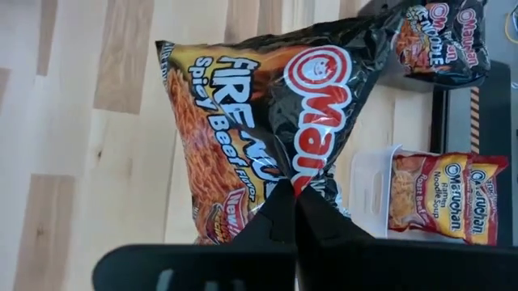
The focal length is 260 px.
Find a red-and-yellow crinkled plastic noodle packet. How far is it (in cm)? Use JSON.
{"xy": [443, 191], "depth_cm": 37.4}
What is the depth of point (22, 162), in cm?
25.3
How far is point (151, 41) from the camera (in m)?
0.31
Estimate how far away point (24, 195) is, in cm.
25.3
